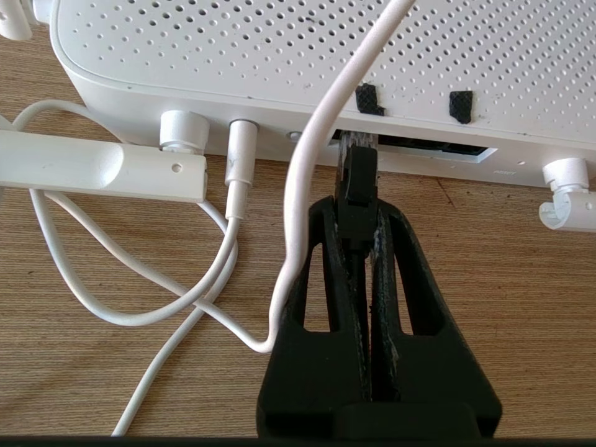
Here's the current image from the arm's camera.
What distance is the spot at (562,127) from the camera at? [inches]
Its depth is about 6.2 inches.
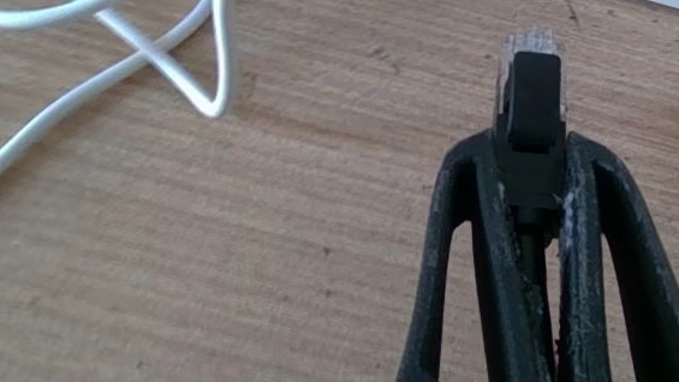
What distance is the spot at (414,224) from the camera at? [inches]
Its depth is about 5.8 inches.
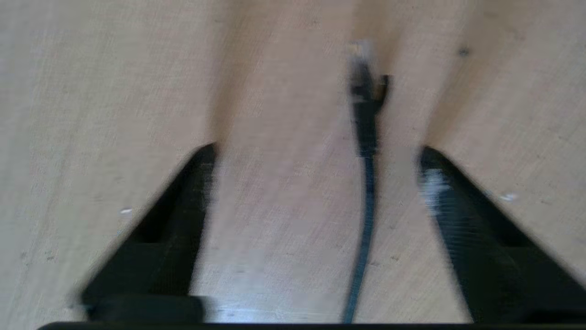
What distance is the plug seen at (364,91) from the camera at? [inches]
Its depth is about 4.1 inches.
